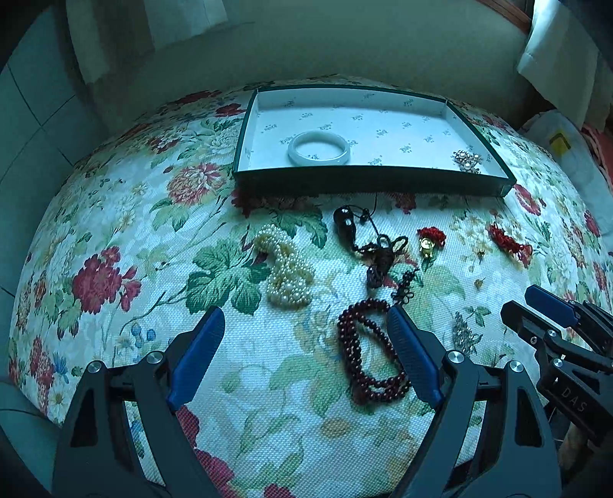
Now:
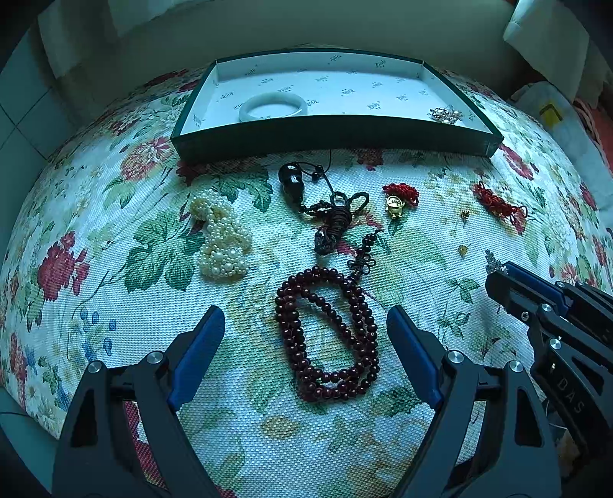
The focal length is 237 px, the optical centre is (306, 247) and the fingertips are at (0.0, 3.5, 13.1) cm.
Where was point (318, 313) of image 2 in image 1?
[369, 334]
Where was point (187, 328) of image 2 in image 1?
[255, 348]
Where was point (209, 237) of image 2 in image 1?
[278, 269]
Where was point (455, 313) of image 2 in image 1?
[471, 334]
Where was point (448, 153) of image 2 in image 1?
[468, 196]
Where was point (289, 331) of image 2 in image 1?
[350, 349]
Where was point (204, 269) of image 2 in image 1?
[274, 297]
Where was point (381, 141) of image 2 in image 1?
[414, 186]
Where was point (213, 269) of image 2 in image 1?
[282, 298]
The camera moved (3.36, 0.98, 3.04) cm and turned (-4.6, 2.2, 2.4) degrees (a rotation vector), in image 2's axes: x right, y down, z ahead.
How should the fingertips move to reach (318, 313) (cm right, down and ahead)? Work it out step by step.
Same point in image 1: (369, 334)
Lens distortion: too large to triangulate
Estimated depth ~ 12.9 cm
Right of the camera = (x - centre x) * depth / focal length = (318 - 306) * 12.9 / 237 = 0.7 cm
Down from the camera = (y - centre y) * depth / focal length = (313 - 247) * 12.9 / 237 = 3.6 cm
From the fingertips = (right, down, depth) - fingertips = (0.7, 3.6, 12.9) - (0.0, 3.5, 13.1) = (0.7, 0.1, -0.2) cm
Would the fingertips close on that exact spot? yes
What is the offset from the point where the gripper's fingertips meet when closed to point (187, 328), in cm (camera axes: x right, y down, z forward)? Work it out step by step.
Same point in image 1: (255, 348)
Lens distortion: too large to triangulate
Estimated depth ~ 12.3 cm
Right of the camera ~ -7.1 cm
Down from the camera ~ 4.9 cm
From the fingertips = (right, down, depth) - fingertips = (-7.1, 4.9, 12.3) - (0.0, 3.5, 13.1) = (-7.1, 1.4, -0.8) cm
Would the fingertips close on that exact spot? no
